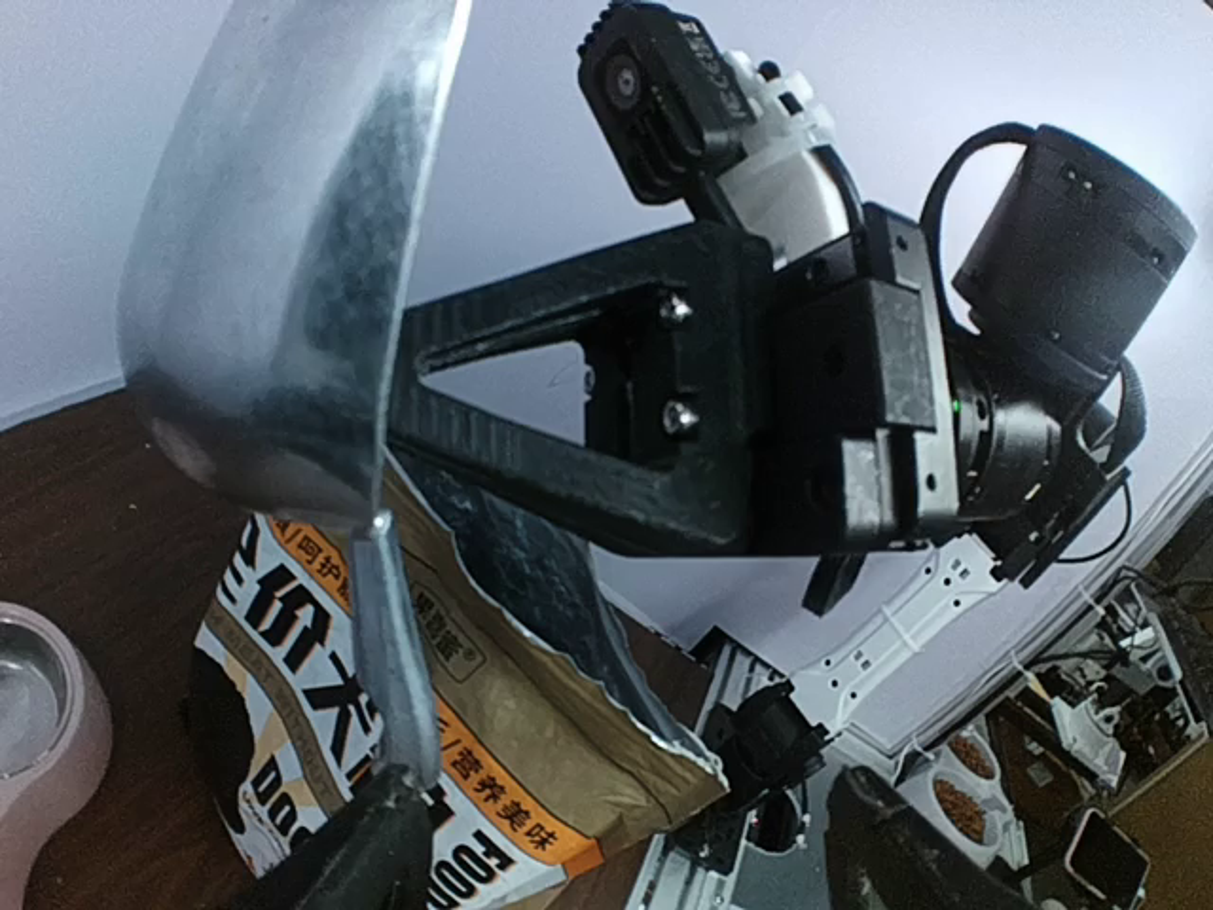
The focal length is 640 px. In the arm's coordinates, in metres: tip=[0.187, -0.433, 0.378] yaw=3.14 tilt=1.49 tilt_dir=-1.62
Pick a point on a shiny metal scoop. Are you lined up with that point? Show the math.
Shiny metal scoop: at (271, 254)
Spot straight below the gripper: below the image
Offset right in the image ≈ -0.071 m
Offset up in the image ≈ 0.001 m
Image right, in the arm's axes = (cos(yaw), sin(yaw)) = (cos(3.14), sin(3.14)) = (-1.000, 0.002)
Image up, in the arm's axes = (-sin(yaw), cos(yaw)) = (-0.002, -1.000)
Move = offset right × image right + offset up × image up = -0.071 × (-1.000, 0.002) + 0.001 × (-0.002, -1.000) = (0.071, -0.001) m
Goal = tip + move = (0.187, -0.433) + (0.071, -0.001) = (0.258, -0.434) m
Length of the move = √(0.071² + (-0.001)²) = 0.071 m
Lined up (within 0.02 m)? 0.071 ≥ 0.02, so no
